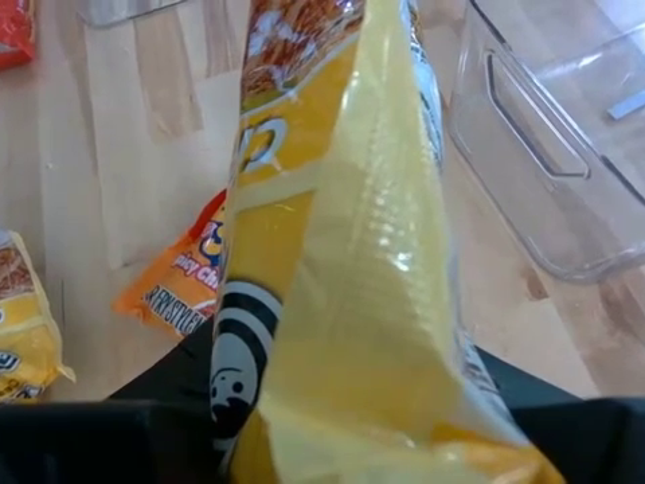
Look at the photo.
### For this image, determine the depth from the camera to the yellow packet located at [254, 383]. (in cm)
~6.3 cm.

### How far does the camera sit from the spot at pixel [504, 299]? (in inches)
~10.4 in.

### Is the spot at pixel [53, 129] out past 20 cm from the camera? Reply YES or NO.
YES.

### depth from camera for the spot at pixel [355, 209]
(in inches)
~2.4 in.

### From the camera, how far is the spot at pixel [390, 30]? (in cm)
~7.2 cm.

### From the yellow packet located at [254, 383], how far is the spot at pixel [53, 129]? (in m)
~0.354 m.

